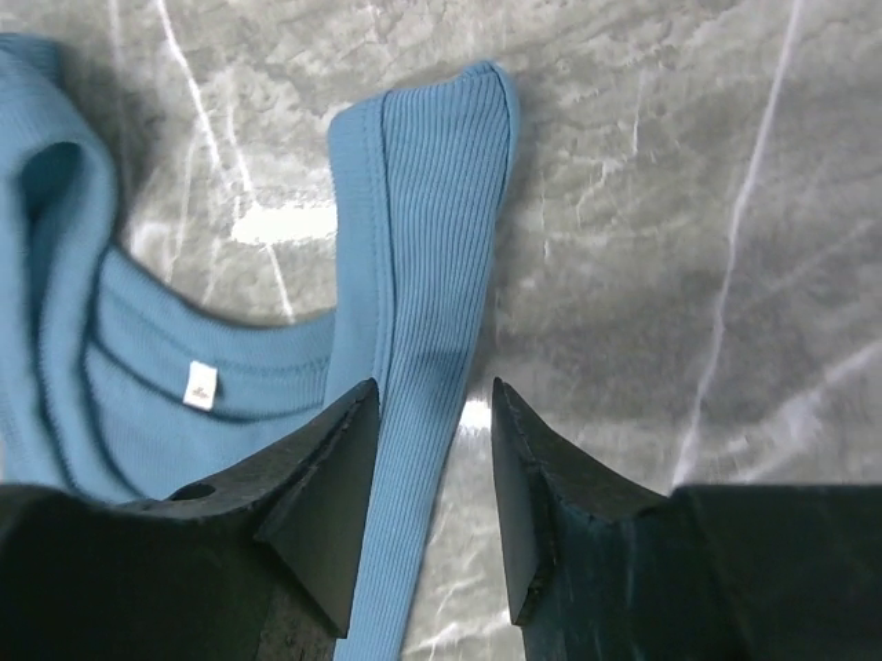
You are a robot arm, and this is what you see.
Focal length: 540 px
To align with the stationary gripper, must the teal cloth near <99, 344> move right?
A: No
B: Yes
B

Right or left: which way would the white label need to move to be horizontally centred in the frame?
A: right
B: left
A

If the gripper moves 2 centimetres straight forward, do its fingertips overshoot the position level with the teal cloth near <99, 344>?
A: Yes
B: No
B

Is advancing the gripper 2 centimetres enough to take its fingertips past the white label?
A: Yes
B: No
B

